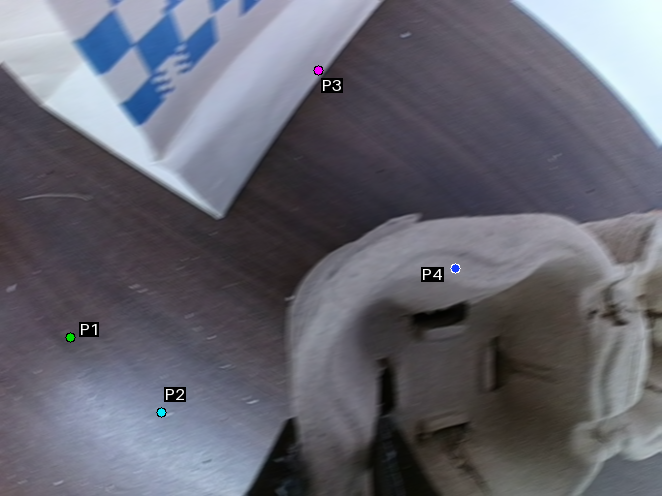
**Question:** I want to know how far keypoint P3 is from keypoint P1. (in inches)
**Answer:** 8.2 inches.

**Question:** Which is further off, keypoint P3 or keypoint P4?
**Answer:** Keypoint P3.

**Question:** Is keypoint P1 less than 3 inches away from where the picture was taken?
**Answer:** No.

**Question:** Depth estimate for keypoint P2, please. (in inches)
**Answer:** 6.1 inches.

